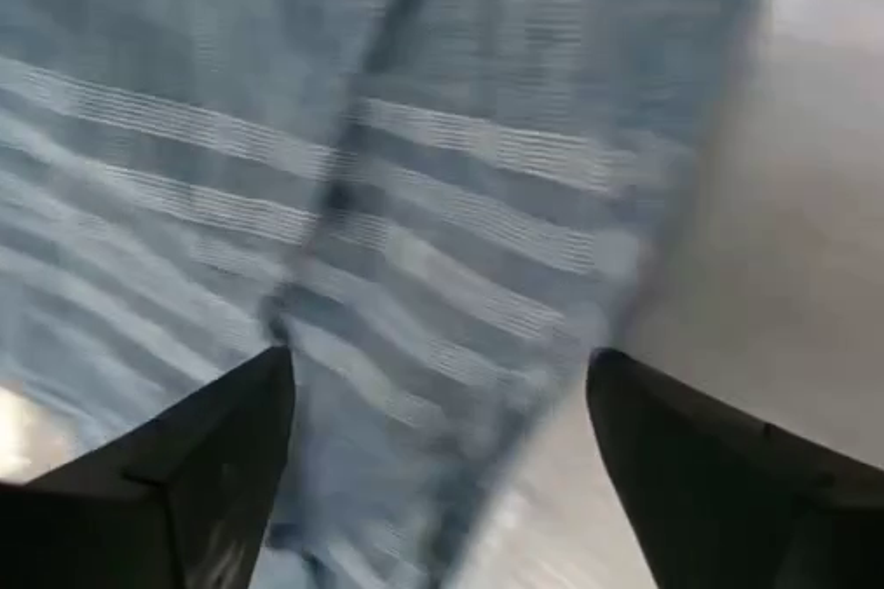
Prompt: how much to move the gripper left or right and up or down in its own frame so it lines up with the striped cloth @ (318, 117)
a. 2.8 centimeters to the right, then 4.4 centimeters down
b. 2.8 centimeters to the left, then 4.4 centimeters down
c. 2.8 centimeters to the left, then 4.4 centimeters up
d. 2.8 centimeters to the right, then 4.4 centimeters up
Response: c

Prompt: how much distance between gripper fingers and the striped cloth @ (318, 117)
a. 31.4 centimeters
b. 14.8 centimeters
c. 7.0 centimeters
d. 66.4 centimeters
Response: c

